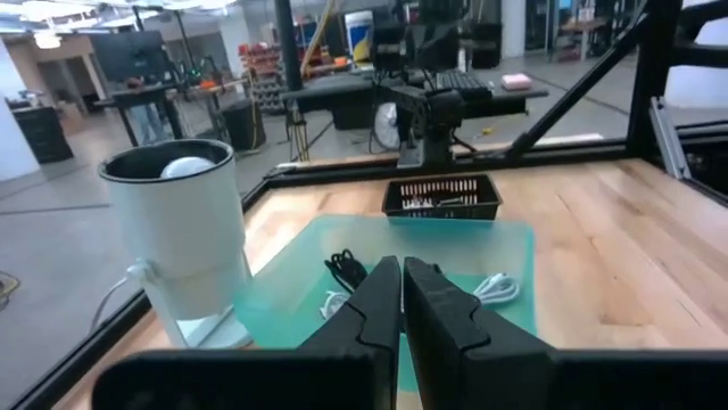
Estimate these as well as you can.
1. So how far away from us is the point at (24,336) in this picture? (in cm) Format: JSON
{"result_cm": 163.7}
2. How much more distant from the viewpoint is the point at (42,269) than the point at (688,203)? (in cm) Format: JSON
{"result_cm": 165.8}
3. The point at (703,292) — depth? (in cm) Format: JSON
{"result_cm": 35.7}
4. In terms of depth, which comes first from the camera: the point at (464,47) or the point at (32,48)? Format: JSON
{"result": "point at (464,47)"}
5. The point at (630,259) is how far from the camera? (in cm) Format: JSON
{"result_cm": 41.3}
